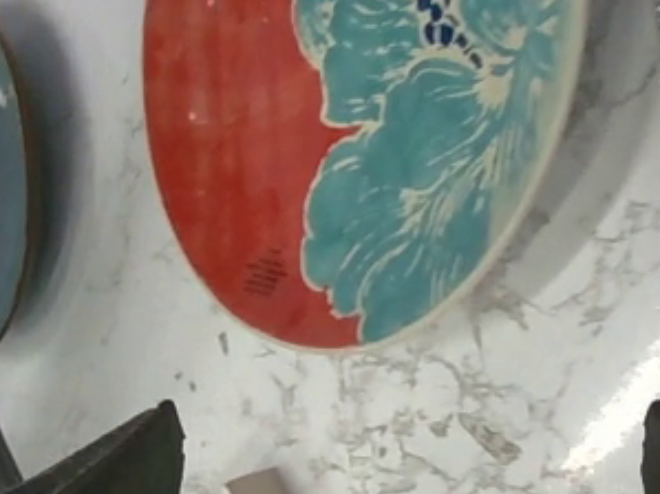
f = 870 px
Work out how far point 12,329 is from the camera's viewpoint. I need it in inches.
21.7in.
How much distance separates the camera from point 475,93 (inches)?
10.7in.
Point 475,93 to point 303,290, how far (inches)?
3.8in.
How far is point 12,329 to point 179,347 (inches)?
7.3in.
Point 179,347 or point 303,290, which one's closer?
Point 303,290.
